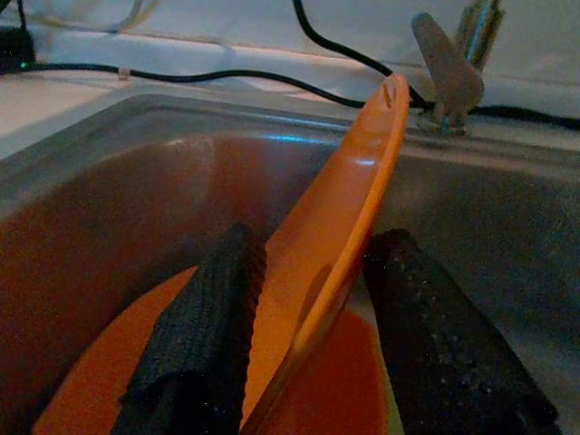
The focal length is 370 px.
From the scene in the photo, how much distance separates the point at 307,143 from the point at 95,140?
142mm

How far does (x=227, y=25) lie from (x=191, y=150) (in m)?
0.143

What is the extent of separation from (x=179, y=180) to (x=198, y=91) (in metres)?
0.109

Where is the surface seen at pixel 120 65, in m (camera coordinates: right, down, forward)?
(-0.161, -0.142, 0.346)

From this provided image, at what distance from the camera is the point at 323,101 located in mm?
323

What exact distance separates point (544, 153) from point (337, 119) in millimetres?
158

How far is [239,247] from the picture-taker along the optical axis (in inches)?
3.30

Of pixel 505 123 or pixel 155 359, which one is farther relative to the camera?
pixel 505 123

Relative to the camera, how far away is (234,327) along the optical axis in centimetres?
6.7

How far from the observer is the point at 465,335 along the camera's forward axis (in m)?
0.063

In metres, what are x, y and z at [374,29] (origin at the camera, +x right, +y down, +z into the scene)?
(0.072, -0.153, 0.299)

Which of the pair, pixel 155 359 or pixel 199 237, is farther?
pixel 199 237

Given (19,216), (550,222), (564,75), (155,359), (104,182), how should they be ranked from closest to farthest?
(155,359) < (19,216) < (104,182) < (550,222) < (564,75)

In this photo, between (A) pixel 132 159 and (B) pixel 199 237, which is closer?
(A) pixel 132 159

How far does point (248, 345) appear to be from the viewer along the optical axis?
7.1 centimetres

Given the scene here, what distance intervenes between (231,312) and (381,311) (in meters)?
0.037

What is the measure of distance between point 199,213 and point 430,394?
225 mm

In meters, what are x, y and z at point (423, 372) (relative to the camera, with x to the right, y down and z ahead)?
(0.025, 0.030, 0.066)

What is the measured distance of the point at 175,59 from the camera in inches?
13.35

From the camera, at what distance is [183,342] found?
2.43 inches

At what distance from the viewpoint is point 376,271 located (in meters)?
0.089

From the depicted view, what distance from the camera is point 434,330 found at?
0.065 metres

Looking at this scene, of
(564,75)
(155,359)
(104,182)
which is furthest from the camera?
(564,75)
